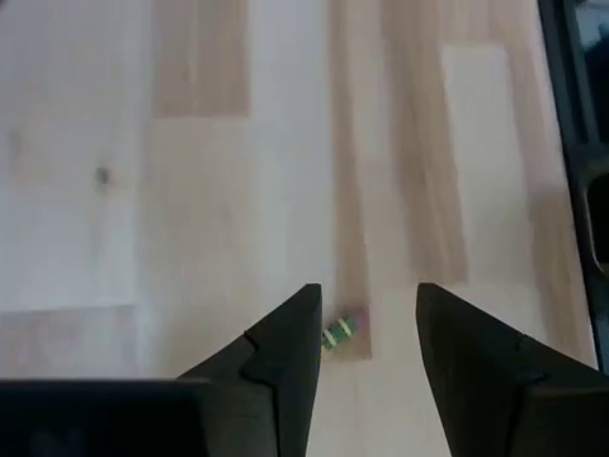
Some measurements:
What's the distance from my viewpoint to point 297,130? Answer in mm.

The depth is 173 millimeters.

distance from camera to point 470,288? Answer in mm.

The camera is 166 millimeters from point 470,288.

How far does the camera sit from point 245,32? Answer in mm.

Somewhere near 180 millimeters.

Would you say point 83,284 lies more than 100 millimeters from where the camera is?

yes

Let me know the depth of point 33,359. Answer in mm.

It's roughly 148 millimeters from the lens.

How far is point 237,76 from me, looking through this camera? Answer in mm.

Somewhere near 175 millimeters.

If you measured straight from point 440,31 to point 237,76 with a ruler, what would you get? Answer in mm.

Around 97 millimeters.

Say the depth of point 440,31. Answer in mm.

It's about 189 millimeters away.

